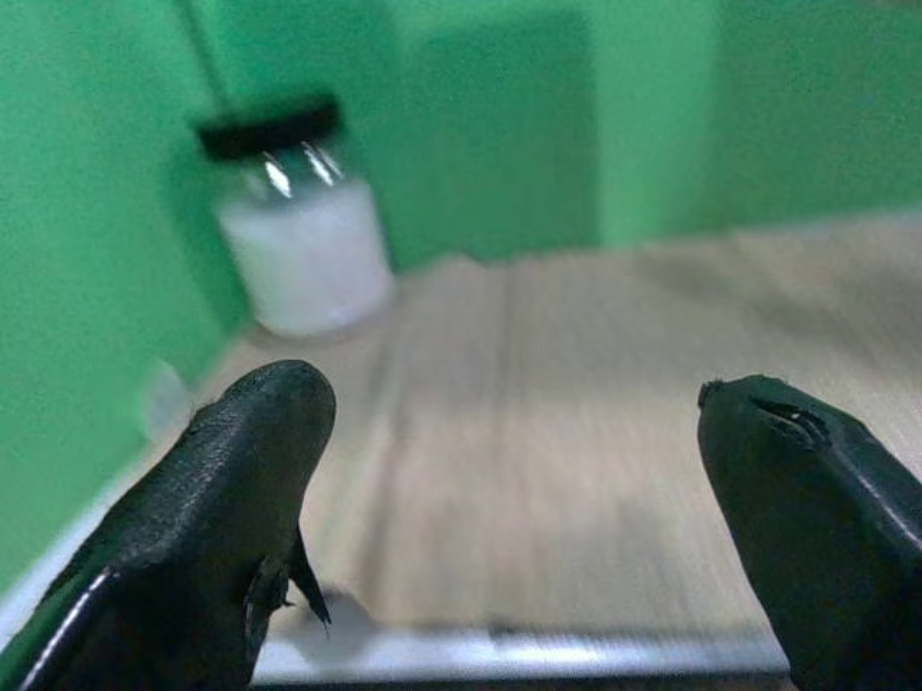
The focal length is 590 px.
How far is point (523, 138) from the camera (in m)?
0.43
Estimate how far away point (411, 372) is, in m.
0.37
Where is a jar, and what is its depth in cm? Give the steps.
Pixel: (298, 222)
Edges: (225, 240), (374, 199)
Size in pixels = √((374 - 225)² + (240 - 199)²) = 155 px
True size ≈ 10.4 cm
Depth = focal length · true size / size in pixels = 590 · 10.4 / 155 = 39.6 cm
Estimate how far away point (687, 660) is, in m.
0.21
